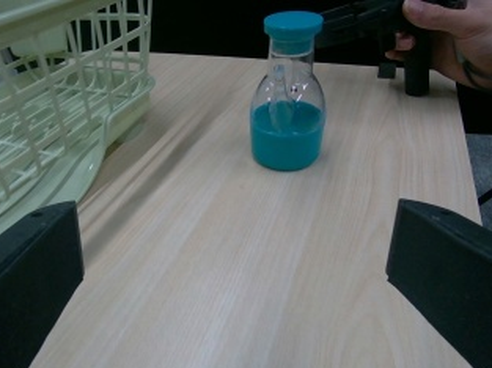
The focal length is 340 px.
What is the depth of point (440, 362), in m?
0.18
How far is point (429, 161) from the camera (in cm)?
30.2
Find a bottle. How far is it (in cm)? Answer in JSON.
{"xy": [286, 114], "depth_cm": 27.4}
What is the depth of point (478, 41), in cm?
30.7
